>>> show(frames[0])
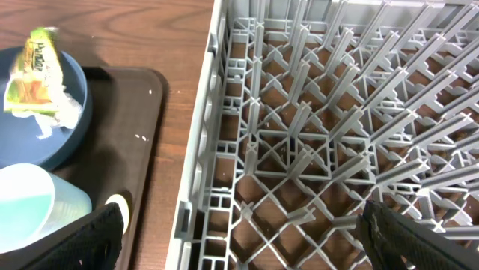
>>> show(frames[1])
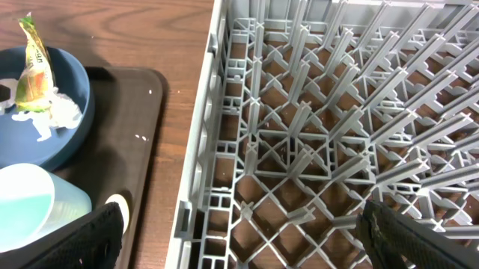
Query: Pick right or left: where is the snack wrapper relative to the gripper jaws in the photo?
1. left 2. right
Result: 1.
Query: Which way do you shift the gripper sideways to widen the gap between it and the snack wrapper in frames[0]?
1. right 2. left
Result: 1.
